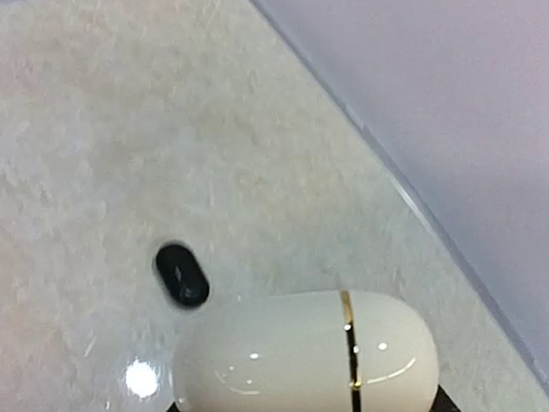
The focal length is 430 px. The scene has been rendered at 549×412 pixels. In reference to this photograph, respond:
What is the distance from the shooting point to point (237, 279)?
1.439 feet

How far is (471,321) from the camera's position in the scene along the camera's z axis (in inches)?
21.59

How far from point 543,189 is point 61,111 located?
60.6 cm

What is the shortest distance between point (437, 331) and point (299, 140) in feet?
1.035

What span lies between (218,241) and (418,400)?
1.303 feet

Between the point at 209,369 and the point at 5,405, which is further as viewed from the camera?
the point at 5,405

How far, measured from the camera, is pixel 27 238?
36.1 cm

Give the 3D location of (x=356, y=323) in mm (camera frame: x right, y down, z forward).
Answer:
(13, 19, 65)

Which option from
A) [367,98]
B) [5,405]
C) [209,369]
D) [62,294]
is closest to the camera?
[209,369]

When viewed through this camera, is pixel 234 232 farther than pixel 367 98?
No

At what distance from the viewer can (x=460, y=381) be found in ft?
1.607

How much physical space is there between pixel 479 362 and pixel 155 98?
54.9cm

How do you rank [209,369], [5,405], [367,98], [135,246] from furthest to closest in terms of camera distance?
[367,98] → [135,246] → [5,405] → [209,369]

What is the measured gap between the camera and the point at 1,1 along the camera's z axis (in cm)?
49.9

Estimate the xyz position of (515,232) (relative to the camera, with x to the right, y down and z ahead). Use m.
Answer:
(0.340, 0.042, 0.542)

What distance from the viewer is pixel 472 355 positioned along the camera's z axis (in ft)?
1.705

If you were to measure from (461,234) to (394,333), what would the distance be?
60.7 cm

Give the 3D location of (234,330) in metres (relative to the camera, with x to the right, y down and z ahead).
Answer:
(-0.006, 0.020, 0.066)

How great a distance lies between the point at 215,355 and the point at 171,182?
1.358 ft

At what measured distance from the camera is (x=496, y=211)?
1.815 ft

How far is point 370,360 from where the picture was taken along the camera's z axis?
6.2 centimetres

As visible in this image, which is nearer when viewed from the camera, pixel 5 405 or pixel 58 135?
pixel 5 405

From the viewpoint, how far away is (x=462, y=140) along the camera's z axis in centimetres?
55.4
